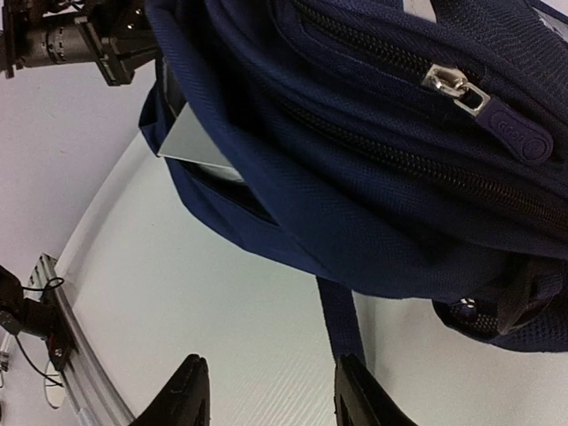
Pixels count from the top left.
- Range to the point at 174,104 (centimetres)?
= 19.3
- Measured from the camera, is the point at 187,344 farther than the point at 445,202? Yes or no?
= yes
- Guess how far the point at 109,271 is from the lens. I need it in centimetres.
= 43.4
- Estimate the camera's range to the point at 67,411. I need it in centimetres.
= 32.1
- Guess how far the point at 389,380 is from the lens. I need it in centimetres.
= 20.6
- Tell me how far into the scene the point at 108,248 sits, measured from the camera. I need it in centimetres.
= 46.4
